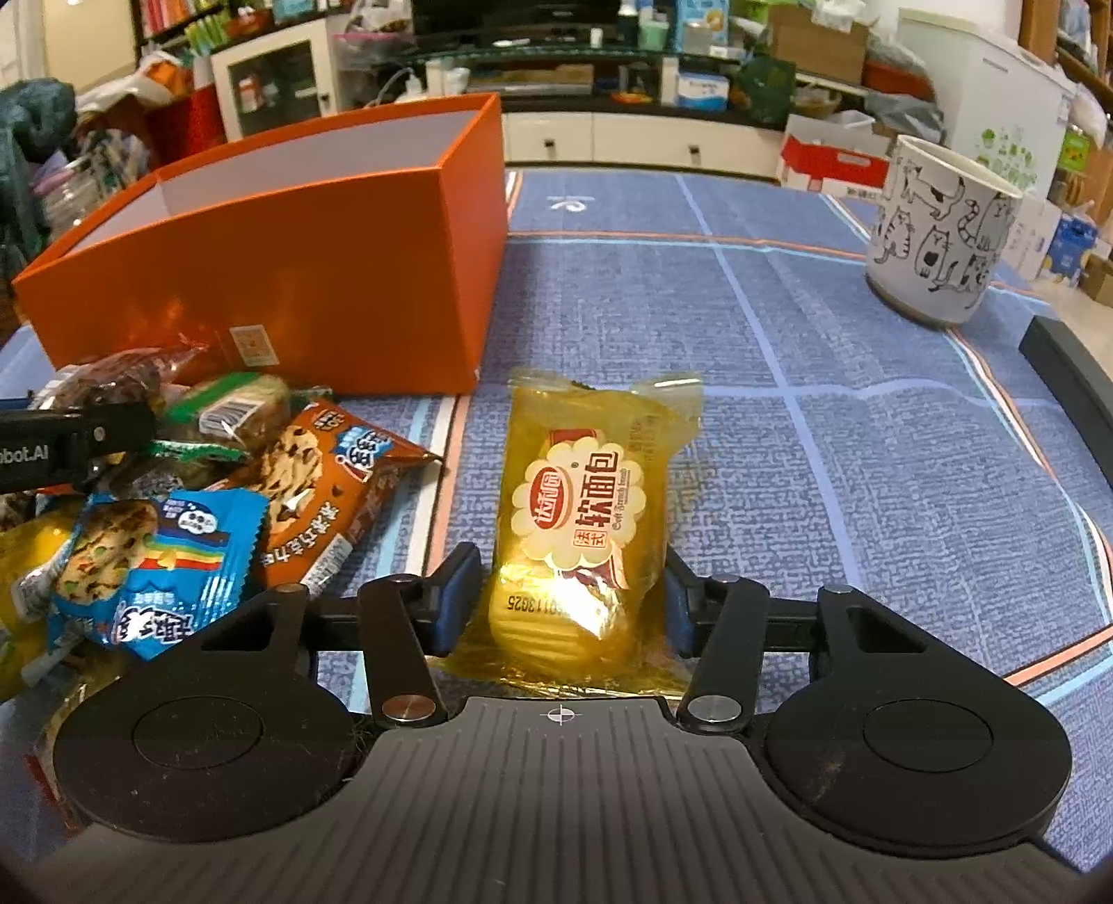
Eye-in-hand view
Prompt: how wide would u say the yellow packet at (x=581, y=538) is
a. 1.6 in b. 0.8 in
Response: a

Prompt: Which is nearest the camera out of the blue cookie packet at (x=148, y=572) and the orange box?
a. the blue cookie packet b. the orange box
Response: a

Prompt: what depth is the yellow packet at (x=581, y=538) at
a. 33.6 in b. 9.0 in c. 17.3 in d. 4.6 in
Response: d

